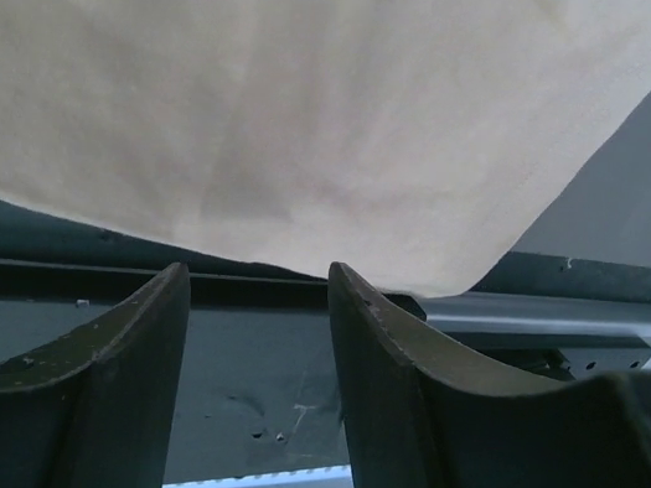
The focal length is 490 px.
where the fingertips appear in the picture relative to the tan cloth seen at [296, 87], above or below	below
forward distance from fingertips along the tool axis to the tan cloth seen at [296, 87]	0.041 m
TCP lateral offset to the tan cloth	right: 0.012 m
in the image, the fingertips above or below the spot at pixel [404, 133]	below
